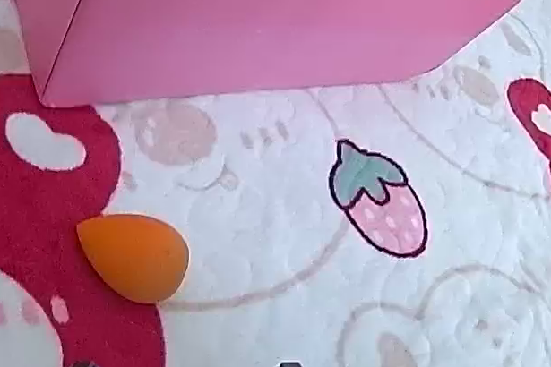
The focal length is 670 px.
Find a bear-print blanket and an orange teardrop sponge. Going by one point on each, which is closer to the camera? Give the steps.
Bear-print blanket: pixel (354, 333), depth ≈ 35.5 cm
Orange teardrop sponge: pixel (133, 259), depth ≈ 30.4 cm
Comparison: 30.4 < 35.5
Closer: orange teardrop sponge
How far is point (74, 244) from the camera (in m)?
0.32
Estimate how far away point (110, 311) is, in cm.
31.2
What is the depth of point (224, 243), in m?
0.35
